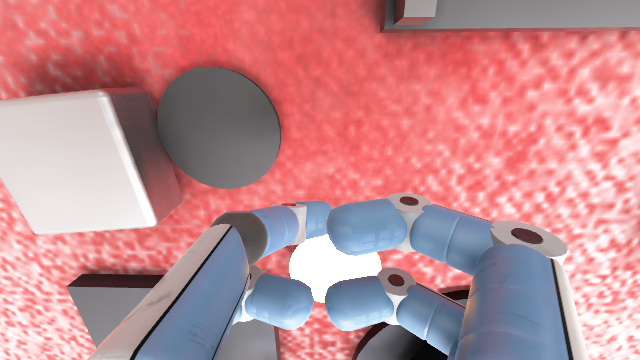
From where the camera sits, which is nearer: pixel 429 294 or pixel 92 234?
pixel 429 294

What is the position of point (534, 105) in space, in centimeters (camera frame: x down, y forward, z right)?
(-5.0, 17.3, 14.5)

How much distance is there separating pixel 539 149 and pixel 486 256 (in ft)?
0.550

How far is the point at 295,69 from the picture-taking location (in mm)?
168

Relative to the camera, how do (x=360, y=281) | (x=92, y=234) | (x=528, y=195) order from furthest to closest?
1. (x=92, y=234)
2. (x=528, y=195)
3. (x=360, y=281)

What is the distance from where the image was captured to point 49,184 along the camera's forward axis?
161 mm

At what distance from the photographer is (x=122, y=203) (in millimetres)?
164

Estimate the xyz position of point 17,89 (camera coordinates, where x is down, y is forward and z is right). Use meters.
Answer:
(-0.063, 0.178, -0.211)

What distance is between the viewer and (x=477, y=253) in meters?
0.073

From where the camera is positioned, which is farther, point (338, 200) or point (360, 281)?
point (338, 200)

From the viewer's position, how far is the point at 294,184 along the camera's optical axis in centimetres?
20.0

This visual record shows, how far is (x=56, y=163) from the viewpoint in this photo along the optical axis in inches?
6.11

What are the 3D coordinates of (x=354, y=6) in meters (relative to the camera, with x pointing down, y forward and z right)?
(-0.105, 0.154, 0.021)

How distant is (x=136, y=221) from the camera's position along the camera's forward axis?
0.555 feet

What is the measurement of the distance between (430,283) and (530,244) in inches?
7.40

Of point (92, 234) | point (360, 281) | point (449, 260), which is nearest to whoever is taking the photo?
point (449, 260)

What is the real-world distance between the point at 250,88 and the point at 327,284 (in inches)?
6.52

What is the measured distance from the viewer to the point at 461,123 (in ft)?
0.586

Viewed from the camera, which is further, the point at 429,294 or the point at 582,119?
the point at 582,119

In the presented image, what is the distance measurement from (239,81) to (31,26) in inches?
5.36

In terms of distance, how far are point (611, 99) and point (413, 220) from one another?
19.5cm

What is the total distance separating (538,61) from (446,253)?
6.42 inches

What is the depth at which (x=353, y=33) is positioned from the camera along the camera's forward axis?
0.160 meters
